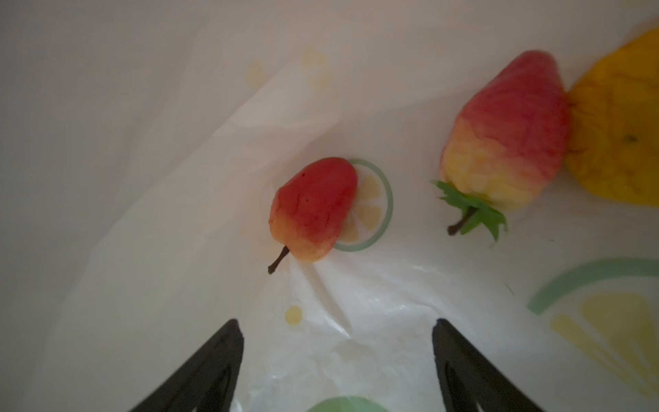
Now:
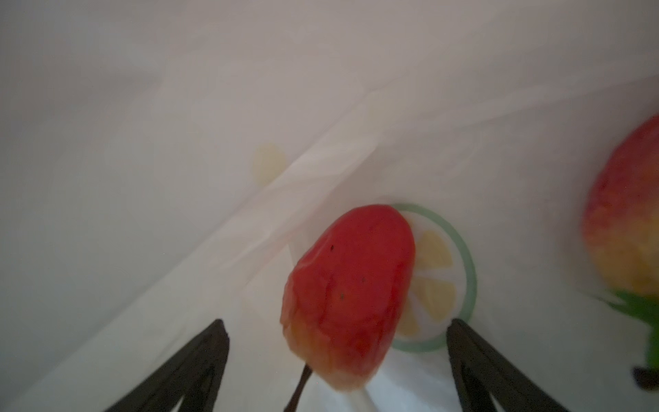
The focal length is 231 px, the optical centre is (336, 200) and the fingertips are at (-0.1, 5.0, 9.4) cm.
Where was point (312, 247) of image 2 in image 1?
[292, 177]
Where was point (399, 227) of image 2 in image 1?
[348, 168]
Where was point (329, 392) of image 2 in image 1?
[297, 278]
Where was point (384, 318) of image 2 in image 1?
[331, 211]
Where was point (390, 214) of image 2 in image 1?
[343, 162]
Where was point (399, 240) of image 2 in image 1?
[346, 174]
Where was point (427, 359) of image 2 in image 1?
[363, 254]
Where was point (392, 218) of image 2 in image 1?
[344, 164]
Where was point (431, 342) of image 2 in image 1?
[366, 244]
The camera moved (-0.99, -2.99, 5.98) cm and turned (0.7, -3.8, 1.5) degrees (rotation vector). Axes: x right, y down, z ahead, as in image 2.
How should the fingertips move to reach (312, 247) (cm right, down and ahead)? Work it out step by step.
Same point in image 1: (292, 177)
Lens distortion: small, but non-square pixels can throw off triangulation
Depth by eye ≈ 11.5 cm
Right of the camera = (x - centre x) × depth / focal length = (312 - 336) × 11.5 / 231 = -1.2 cm
Down from the camera = (y - centre y) × depth / focal length = (247 - 200) × 11.5 / 231 = 2.3 cm
Offset = (right, down, depth) - fingertips = (-1.2, 2.3, 11.5) - (-0.1, 5.0, 9.4) = (-1.1, -2.7, 2.1) cm
Would the fingertips close on that exact spot? no
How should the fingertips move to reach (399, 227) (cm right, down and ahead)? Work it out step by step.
Same point in image 1: (348, 168)
Lens distortion: small, but non-square pixels can throw off triangulation
Depth by eye ≈ 11.0 cm
Right of the camera = (x - centre x) × depth / focal length = (399 - 336) × 11.0 / 231 = 3.0 cm
Down from the camera = (y - centre y) × depth / focal length = (227 - 200) × 11.0 / 231 = 1.3 cm
Offset = (right, down, depth) - fingertips = (3.0, 1.3, 11.0) - (-0.1, 5.0, 9.4) = (3.1, -3.7, 1.6) cm
Would the fingertips close on that exact spot? no
